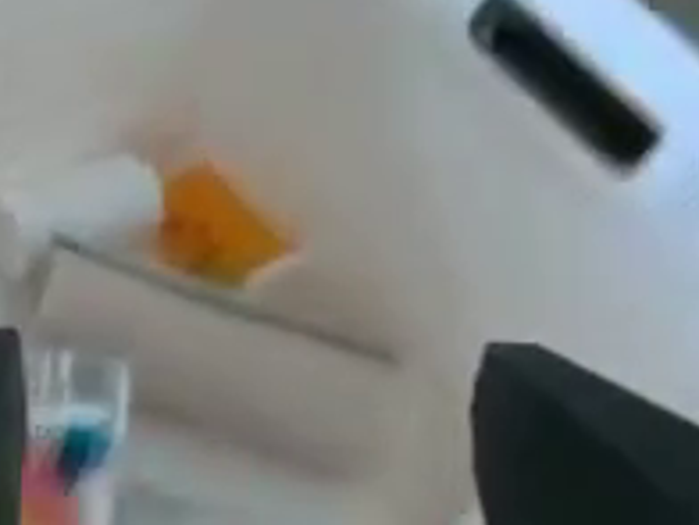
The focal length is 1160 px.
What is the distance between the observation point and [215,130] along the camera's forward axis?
0.518 meters

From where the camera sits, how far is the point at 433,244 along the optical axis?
470 mm

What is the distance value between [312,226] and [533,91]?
123 mm

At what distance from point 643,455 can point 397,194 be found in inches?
15.35

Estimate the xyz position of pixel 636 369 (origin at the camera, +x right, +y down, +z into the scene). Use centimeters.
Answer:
(9.9, 3.7, 43.8)

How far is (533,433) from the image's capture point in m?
0.096

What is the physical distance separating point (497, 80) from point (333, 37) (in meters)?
0.071

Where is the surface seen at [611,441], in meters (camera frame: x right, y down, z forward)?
(0.018, 0.012, 0.086)

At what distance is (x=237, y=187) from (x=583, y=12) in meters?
0.182

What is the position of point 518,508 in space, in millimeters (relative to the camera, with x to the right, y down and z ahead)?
(13, 20, 100)

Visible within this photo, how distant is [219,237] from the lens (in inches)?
20.34

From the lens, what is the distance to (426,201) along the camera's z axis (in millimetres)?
465

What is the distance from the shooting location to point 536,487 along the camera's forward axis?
97 millimetres

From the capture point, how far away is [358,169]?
1.569 ft

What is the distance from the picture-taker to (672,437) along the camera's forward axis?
8.8 cm

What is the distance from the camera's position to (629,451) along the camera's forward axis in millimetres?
85

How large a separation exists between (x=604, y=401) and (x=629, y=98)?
32.2 centimetres

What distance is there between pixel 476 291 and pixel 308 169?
0.284 feet
